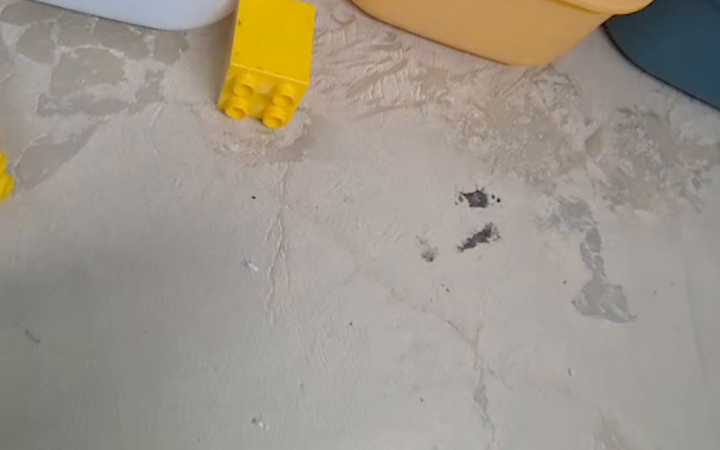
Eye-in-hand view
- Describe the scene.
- A yellow toy brick with round studs lies on a worn, pale grey surface with patches, cracks and dark spots. Along the top edge are parts of a white object, a yellow-orange tub and a dark blue object. A bit of another yellow piece shows at the left edge.
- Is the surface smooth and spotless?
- No, it is worn and patchy, with cracks and dark marks.
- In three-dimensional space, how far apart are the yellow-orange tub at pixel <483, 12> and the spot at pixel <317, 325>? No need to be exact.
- Approximately 6 inches
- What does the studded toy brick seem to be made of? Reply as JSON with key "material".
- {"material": "plastic"}
